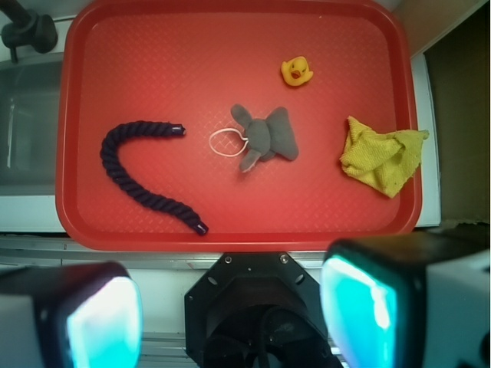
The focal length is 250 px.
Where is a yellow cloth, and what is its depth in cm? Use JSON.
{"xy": [382, 159], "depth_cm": 27.5}
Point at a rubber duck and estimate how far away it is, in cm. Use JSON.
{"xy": [297, 73], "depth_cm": 28.6}
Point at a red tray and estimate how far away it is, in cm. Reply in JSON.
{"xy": [229, 31], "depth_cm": 29.3}
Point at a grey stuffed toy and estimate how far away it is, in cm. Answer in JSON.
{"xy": [268, 137], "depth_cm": 27.1}
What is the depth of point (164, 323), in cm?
27.7
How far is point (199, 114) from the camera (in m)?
0.29
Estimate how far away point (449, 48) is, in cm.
26.6
